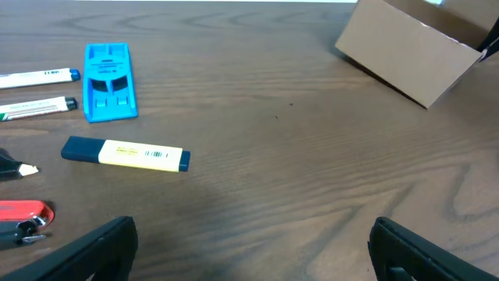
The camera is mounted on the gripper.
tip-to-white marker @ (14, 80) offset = left by 274 mm, up by 7 mm, forward by 219 mm
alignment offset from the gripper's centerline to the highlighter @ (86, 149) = left by 155 mm, down by 38 mm
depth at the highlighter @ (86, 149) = 235 mm
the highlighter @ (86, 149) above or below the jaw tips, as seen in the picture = above
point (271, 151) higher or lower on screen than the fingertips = higher
